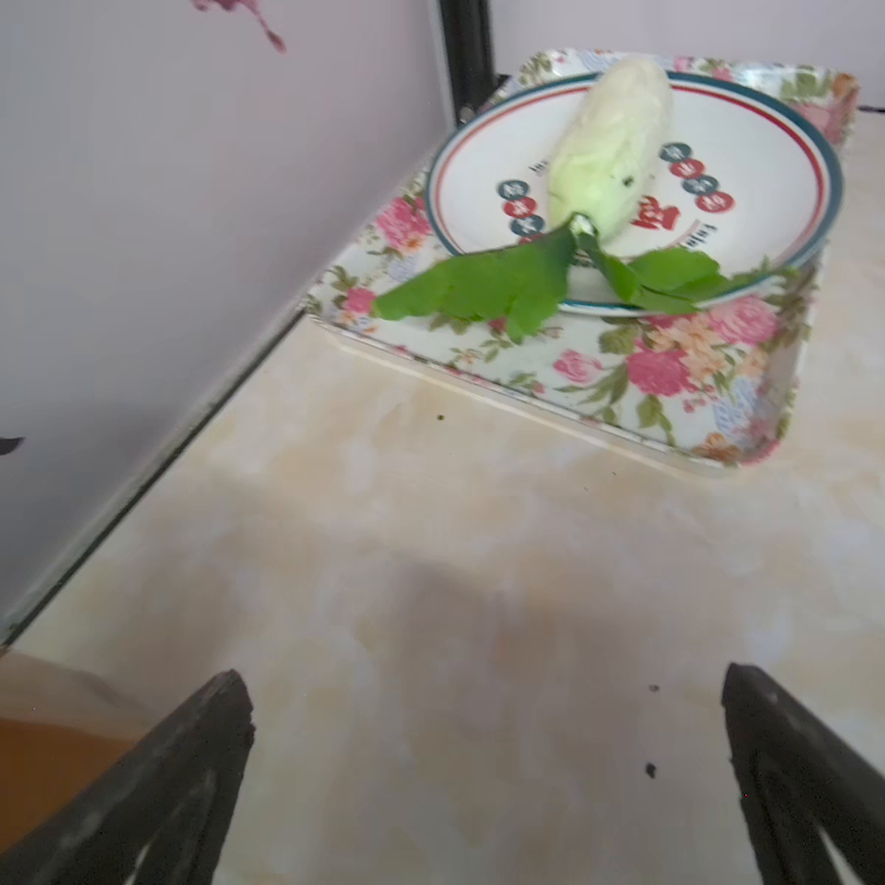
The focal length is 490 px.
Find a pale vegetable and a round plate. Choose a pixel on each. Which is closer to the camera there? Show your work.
Pale vegetable: pixel (607, 152), depth ≈ 21.9 cm
Round plate: pixel (745, 189), depth ≈ 24.8 cm
Depths: 21.9 < 24.8
Closer to the camera: pale vegetable
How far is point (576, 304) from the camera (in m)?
0.204
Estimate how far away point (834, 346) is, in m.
0.204
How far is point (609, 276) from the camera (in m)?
0.200
